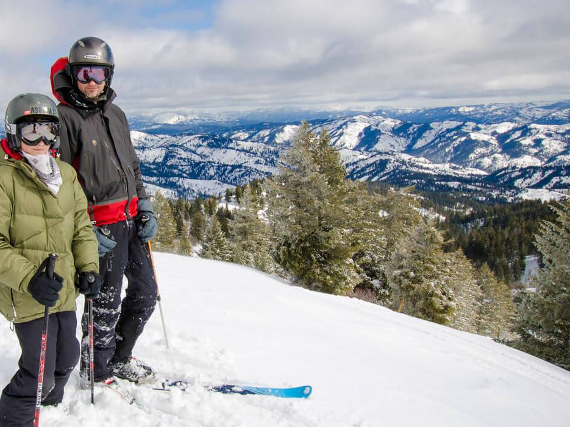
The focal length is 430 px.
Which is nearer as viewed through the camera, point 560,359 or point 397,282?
point 560,359

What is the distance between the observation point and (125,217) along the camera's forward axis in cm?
402

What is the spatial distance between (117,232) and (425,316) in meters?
25.9

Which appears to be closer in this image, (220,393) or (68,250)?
(68,250)

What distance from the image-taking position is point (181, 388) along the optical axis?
14.0 feet

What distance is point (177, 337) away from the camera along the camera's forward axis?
586 cm

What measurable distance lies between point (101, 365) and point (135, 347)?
4.71 ft

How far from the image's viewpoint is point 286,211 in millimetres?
22671

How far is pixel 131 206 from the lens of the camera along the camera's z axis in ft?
13.8

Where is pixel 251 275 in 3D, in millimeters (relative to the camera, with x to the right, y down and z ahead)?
(-1136, 1810, 12928)

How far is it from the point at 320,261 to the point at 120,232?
18680 mm

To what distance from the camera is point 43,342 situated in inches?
117

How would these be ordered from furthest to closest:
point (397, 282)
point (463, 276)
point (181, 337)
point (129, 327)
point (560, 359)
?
point (463, 276) > point (397, 282) > point (560, 359) > point (181, 337) > point (129, 327)

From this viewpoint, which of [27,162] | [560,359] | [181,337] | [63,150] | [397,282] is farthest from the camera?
[397,282]

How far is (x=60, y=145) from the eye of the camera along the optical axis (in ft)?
11.5

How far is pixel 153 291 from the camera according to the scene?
4.44 metres

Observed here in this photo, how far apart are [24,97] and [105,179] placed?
1061 mm

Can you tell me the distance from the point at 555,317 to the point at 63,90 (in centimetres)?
2384

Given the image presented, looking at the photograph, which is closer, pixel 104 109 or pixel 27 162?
pixel 27 162

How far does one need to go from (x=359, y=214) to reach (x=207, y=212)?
57.5 metres

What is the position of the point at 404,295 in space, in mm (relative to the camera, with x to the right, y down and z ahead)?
(6117, 4571, 27517)

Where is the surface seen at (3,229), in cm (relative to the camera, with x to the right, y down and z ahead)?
(-207, 13, 273)

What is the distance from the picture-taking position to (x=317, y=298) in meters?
10.7
